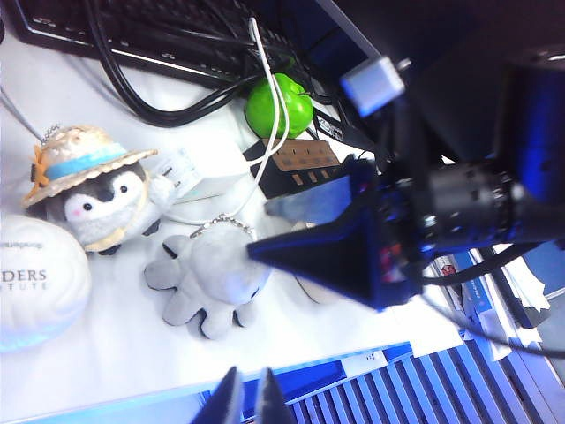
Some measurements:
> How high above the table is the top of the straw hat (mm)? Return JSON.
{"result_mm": 70}
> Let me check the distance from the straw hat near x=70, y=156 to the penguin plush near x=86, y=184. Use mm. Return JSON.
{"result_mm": 15}
